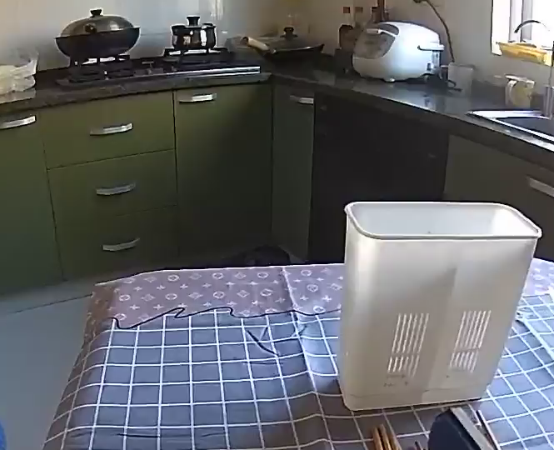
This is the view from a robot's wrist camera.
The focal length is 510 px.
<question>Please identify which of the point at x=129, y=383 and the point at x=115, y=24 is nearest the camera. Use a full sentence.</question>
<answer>Between the point at x=129, y=383 and the point at x=115, y=24, the lens is nearest to the point at x=129, y=383.</answer>
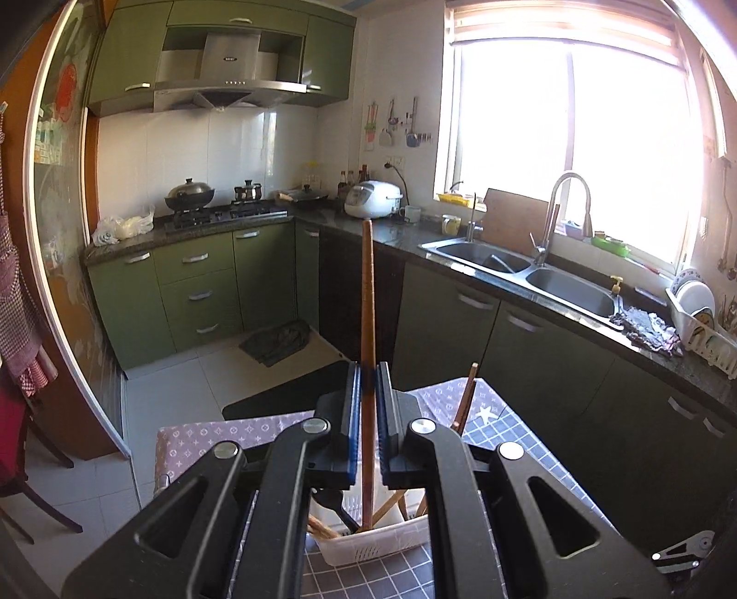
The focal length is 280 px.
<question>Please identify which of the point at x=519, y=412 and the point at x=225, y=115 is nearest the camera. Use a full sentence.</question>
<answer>Between the point at x=519, y=412 and the point at x=225, y=115, the lens is nearest to the point at x=519, y=412.</answer>
